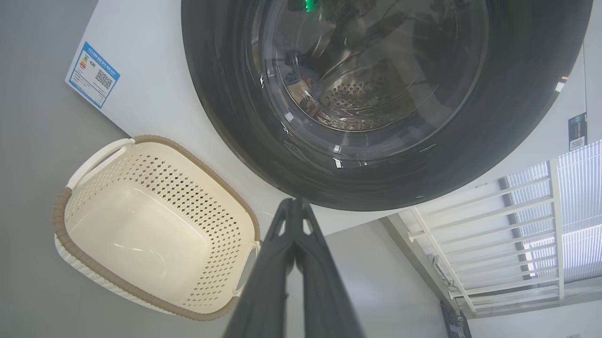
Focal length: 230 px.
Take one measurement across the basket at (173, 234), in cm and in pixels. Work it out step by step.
Physical size ≈ 29.3 cm
Edges: (72, 176), (241, 273)
Size in pixels = sqrt((241 - 72)^2 + (273 - 176)^2) = 195 px
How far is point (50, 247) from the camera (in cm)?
31.5
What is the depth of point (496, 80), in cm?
28.1
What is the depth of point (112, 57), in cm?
35.0
